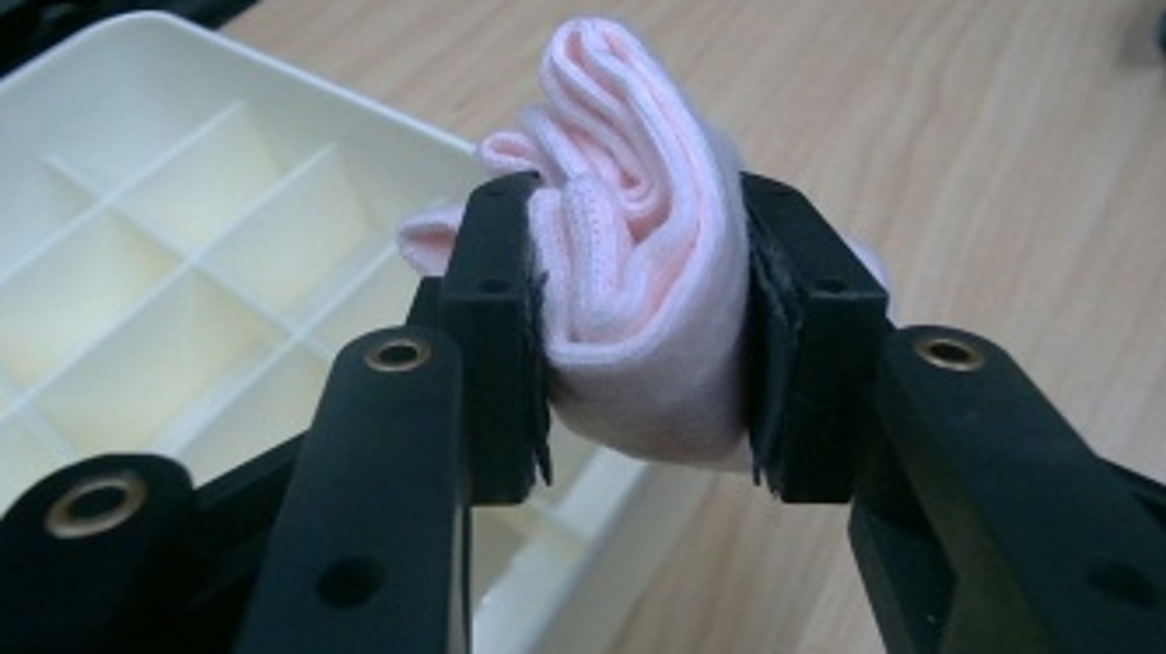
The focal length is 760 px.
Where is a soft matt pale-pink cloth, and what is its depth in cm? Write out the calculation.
Location: (635, 204)
Opposite edges: (548, 275), (743, 219)
Span in pixels = sqrt((743 - 548)^2 + (275 - 219)^2) = 203 px
Actual span: about 2.5 cm
Depth = focal length * actual span / span in pixels = 760 * 2.5 / 203 = 9.4 cm
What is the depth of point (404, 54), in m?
0.40
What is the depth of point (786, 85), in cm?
34.3
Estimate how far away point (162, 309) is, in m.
0.25
